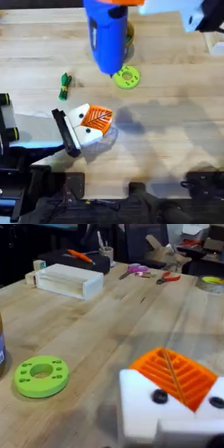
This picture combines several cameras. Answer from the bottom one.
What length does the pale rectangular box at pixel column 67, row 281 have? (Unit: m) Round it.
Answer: 0.21
